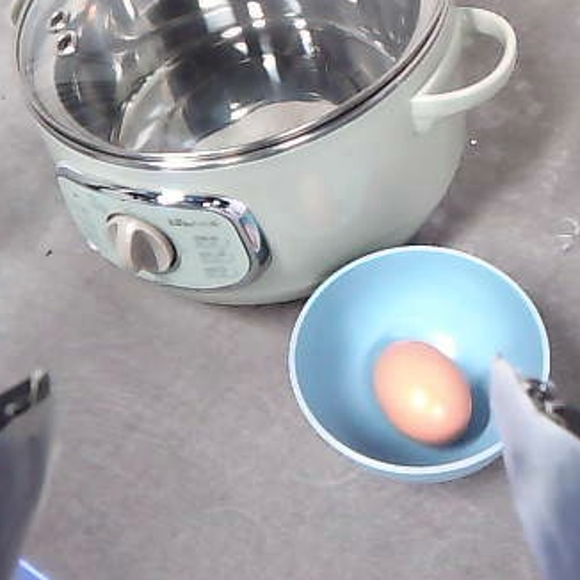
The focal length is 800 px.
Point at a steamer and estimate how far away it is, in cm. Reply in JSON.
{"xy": [321, 196], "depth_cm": 38.8}
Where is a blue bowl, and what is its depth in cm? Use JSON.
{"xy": [338, 331], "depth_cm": 41.3}
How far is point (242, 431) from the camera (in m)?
0.425
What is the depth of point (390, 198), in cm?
41.3
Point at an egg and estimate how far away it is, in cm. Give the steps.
Position in the image: (422, 392)
Opposite edges: (382, 353), (464, 434)
Apparent size = sqrt((464 - 382)**2 + (434 - 353)**2) = 115 px
True size ~ 5.4 cm
Distance from the camera = focal length * true size / apparent size = 800 * 5.4 / 115 = 37.6 cm
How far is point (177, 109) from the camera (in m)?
0.521
